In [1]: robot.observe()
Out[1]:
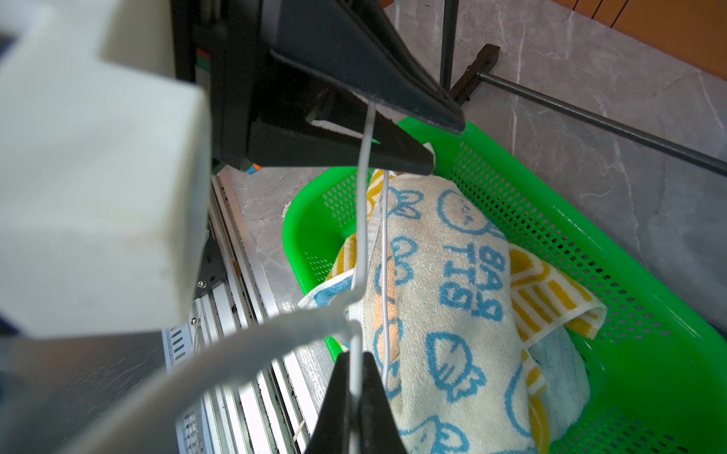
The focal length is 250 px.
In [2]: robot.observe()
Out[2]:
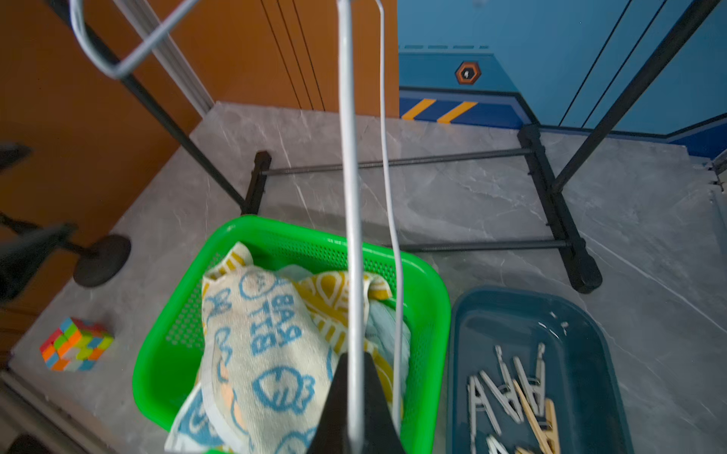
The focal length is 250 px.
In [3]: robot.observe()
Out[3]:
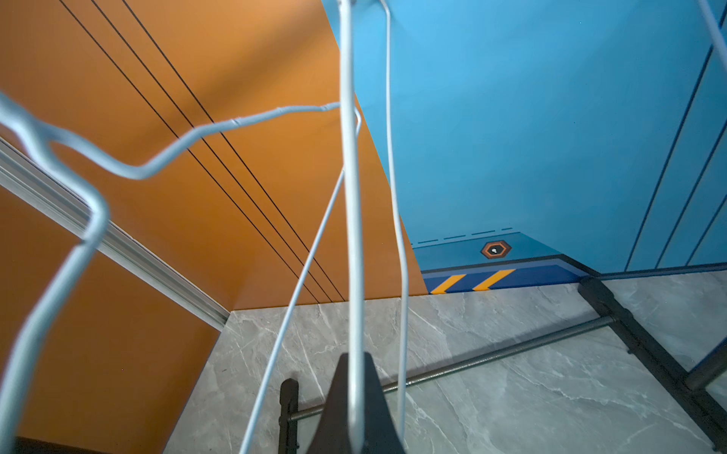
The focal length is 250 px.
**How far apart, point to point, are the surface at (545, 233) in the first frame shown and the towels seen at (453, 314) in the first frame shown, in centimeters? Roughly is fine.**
The distance from the surface at (545, 233) in the first frame shown to the towels seen at (453, 314) in the first frame shown is 17 cm.

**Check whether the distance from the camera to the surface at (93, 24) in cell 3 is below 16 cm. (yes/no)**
no

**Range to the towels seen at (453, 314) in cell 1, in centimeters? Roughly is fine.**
The z-distance from the camera to the towels seen at (453, 314) in cell 1 is 18 cm.

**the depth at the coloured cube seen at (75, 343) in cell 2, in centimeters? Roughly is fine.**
Along the camera's viewing axis, the coloured cube seen at (75, 343) in cell 2 is 41 cm out.

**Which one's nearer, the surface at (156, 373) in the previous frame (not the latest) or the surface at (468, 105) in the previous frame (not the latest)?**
Comparing the surface at (156, 373) in the previous frame (not the latest) and the surface at (468, 105) in the previous frame (not the latest), the smaller distance from the camera belongs to the surface at (156, 373) in the previous frame (not the latest).

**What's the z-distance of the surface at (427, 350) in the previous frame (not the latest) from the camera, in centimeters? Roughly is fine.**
The surface at (427, 350) in the previous frame (not the latest) appears at a camera distance of 30 cm.

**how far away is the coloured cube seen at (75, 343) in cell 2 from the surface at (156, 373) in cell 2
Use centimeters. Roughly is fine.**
Straight-line distance, the surface at (156, 373) in cell 2 to the coloured cube seen at (75, 343) in cell 2: 20 cm.

